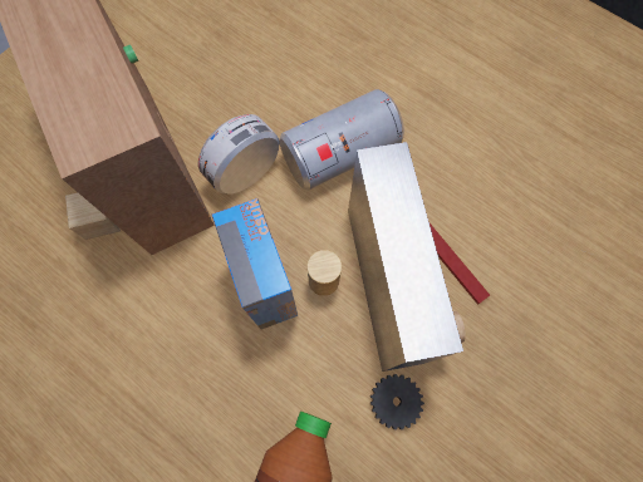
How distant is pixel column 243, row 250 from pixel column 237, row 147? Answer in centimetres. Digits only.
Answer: 12.3
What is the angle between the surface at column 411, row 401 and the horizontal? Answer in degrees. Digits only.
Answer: 0
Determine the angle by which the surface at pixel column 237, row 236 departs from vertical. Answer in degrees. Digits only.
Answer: 90
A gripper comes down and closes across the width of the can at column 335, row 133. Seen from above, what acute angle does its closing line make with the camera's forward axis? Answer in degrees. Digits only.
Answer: 29
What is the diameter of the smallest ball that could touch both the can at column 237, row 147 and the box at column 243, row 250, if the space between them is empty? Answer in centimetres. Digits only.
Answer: 6.0
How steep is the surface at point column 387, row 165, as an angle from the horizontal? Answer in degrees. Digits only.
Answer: 0
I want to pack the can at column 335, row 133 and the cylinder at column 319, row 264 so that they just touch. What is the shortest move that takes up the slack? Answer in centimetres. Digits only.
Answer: 7.8
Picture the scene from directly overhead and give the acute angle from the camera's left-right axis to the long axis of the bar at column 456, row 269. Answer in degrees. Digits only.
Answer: 55
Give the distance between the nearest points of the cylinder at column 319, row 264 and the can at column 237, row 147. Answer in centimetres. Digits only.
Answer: 11.8
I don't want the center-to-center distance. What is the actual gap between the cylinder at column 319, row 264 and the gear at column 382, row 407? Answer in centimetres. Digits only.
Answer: 9.7
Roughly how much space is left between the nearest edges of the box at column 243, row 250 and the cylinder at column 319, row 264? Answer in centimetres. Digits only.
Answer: 2.1
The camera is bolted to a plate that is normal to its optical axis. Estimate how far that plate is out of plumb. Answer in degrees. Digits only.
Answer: 71
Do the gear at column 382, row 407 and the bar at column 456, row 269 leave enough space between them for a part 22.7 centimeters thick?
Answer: no
